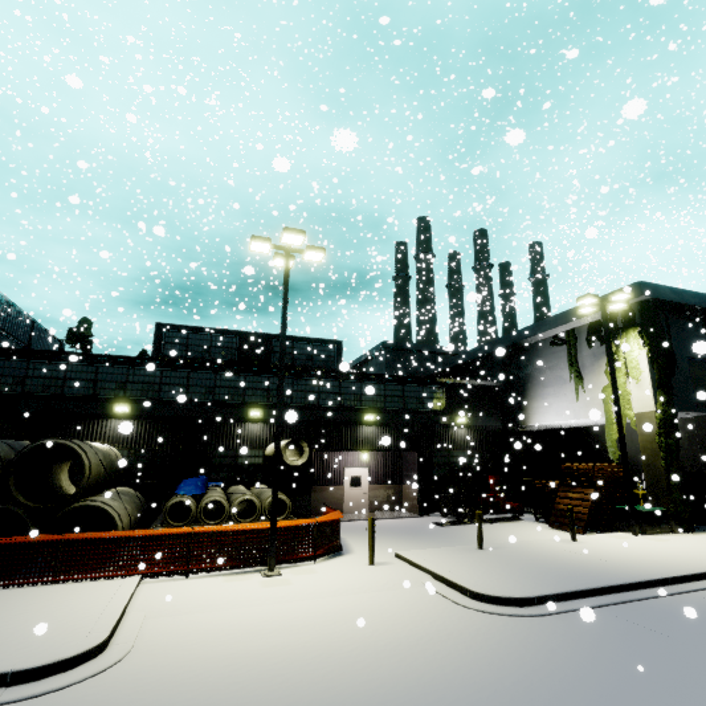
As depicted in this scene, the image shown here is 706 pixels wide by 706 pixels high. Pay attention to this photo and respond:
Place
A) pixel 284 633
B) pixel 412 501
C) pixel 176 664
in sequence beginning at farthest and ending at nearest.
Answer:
pixel 412 501 > pixel 284 633 > pixel 176 664

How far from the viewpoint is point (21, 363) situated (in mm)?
19396

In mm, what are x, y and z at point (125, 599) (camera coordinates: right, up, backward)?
(-4887, -5339, -9435)

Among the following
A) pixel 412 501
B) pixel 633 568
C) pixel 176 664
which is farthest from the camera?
pixel 412 501

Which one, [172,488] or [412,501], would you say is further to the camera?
[412,501]

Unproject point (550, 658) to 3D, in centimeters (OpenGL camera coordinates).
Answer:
(330, -510, -690)

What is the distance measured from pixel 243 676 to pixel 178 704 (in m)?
1.00

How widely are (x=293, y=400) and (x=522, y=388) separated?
47.3 feet

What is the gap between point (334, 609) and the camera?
939 centimetres

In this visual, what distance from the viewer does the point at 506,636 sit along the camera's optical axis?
308 inches

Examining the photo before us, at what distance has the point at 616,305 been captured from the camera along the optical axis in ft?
61.1

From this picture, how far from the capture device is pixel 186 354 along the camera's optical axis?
80.3 feet

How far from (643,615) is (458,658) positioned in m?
4.75

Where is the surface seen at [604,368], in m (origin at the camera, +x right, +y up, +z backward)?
(12.75, -0.84, -20.77)

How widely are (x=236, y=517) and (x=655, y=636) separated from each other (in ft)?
40.4

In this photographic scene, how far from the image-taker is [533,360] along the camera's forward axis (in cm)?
2571

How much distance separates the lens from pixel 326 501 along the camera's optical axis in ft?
78.3

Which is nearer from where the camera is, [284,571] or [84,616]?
[84,616]

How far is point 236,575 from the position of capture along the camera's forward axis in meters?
11.9

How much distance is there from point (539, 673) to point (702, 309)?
20.5m

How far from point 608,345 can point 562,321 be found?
4.71 metres

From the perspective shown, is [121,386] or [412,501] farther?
[412,501]

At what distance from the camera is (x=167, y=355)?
24009 mm
